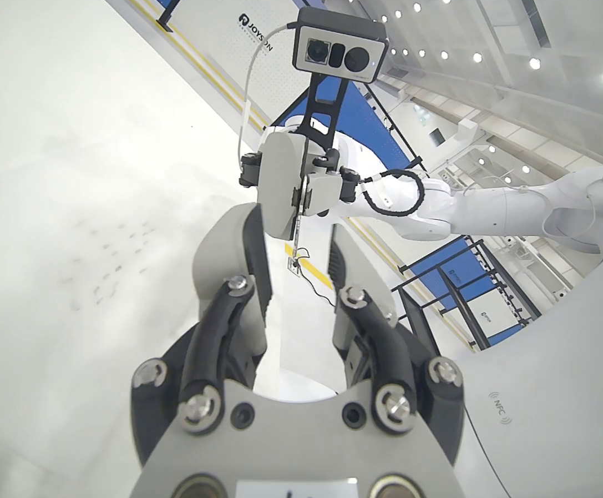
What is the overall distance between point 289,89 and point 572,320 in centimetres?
286.8

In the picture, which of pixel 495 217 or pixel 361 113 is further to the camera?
pixel 361 113

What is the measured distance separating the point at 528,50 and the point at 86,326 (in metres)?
7.26

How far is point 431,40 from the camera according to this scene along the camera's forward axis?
6.13 metres

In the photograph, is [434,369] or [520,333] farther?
[520,333]

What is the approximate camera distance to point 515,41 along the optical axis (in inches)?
177.54

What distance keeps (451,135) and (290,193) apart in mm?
7382

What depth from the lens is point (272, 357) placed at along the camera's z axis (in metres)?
0.36

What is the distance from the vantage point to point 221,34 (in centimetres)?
228.9

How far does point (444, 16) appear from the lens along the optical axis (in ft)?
17.68

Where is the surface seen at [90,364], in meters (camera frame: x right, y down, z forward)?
(-0.158, 0.087, 0.198)

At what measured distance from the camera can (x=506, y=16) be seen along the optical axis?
14.099 feet

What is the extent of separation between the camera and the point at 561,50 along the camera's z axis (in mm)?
3951

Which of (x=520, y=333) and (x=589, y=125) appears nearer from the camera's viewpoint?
(x=520, y=333)

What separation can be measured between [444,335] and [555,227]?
14.095 feet

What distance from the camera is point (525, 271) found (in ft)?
14.58

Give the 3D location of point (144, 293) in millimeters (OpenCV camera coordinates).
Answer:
(-152, 43, 259)

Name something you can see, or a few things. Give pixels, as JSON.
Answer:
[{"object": "key", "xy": [297, 228]}]
